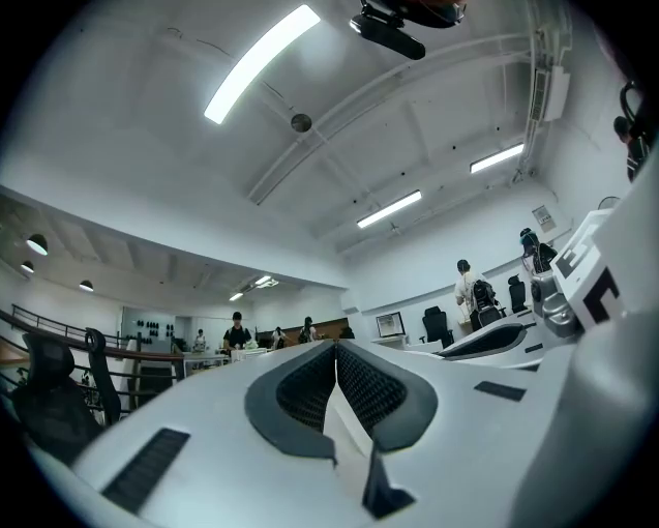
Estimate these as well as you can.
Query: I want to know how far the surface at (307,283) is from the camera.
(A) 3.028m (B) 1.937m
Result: A
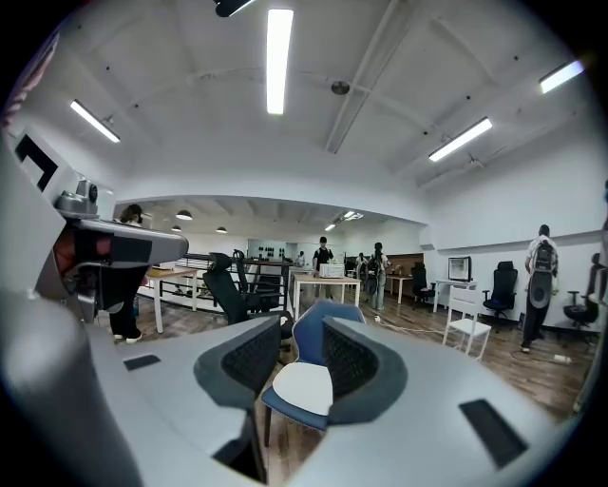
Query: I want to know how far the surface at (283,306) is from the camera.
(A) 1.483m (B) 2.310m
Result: B
